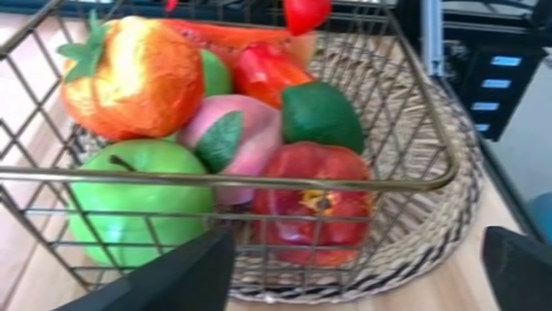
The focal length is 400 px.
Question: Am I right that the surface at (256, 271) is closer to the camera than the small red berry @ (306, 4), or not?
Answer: yep

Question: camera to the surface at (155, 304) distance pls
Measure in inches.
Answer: 3

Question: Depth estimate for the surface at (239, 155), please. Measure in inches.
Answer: 10

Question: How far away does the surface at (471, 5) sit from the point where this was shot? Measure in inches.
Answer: 25

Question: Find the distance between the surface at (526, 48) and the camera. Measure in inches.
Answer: 22

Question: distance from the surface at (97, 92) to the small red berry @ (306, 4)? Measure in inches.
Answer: 7

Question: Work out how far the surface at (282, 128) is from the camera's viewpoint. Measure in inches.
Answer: 11

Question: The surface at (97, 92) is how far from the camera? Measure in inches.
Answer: 9

